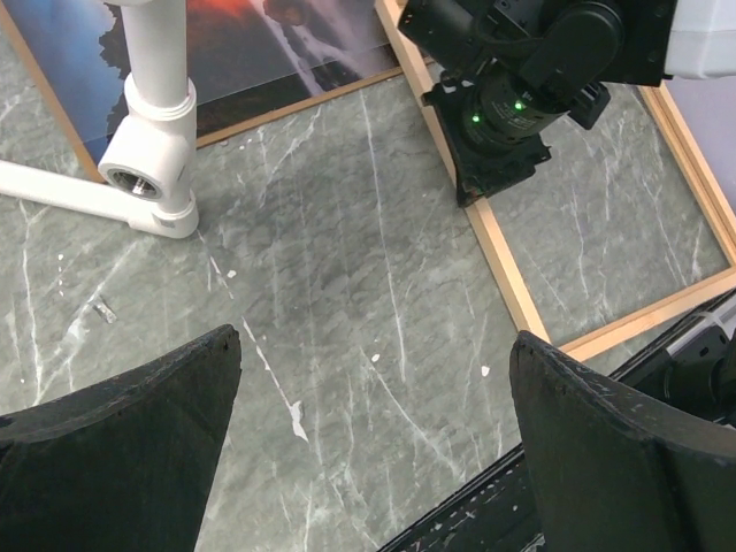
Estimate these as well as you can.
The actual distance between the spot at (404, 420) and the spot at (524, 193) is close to 10.9 inches.
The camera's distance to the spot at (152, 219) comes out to 15.5 inches.
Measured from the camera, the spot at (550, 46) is 9.9 inches away.
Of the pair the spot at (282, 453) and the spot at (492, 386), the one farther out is the spot at (492, 386).
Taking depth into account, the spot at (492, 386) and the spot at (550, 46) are 12.0 inches apart.
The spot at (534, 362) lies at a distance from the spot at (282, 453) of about 12.5 inches.
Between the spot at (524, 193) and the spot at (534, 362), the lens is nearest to the spot at (534, 362).
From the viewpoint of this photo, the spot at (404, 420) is 16.8 inches away.
